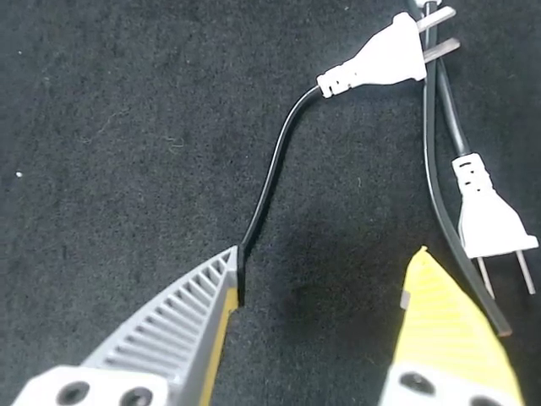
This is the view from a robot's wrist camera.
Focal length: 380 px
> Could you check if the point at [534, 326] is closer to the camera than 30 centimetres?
Yes
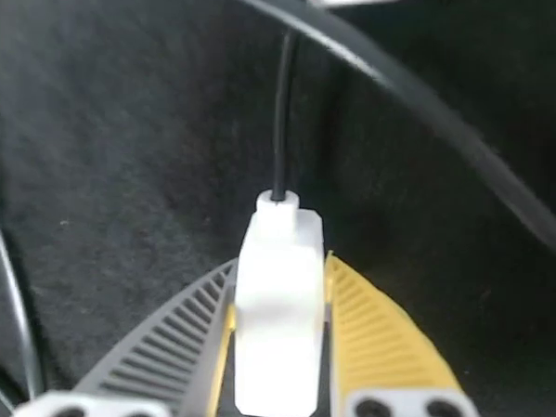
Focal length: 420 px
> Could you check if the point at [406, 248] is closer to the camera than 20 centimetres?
Yes
